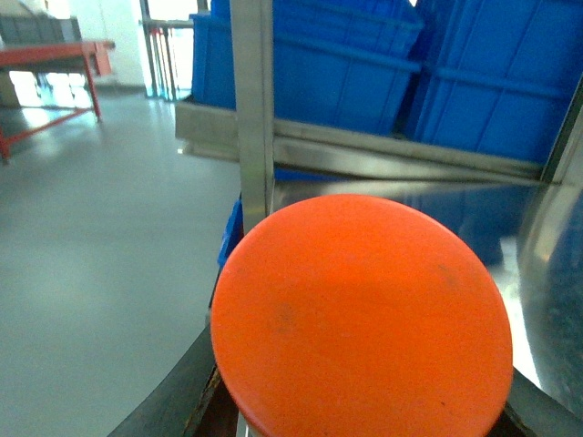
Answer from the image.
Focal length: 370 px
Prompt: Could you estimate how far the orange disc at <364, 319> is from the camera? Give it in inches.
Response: roughly 2.4 inches

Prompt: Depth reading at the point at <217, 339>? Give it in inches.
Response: roughly 2.5 inches

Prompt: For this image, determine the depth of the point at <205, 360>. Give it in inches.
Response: roughly 2.8 inches

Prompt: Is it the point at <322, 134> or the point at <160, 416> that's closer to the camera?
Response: the point at <160, 416>

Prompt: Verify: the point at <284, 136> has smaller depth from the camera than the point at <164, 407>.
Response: no

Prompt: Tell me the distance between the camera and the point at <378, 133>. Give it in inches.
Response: roughly 32.0 inches

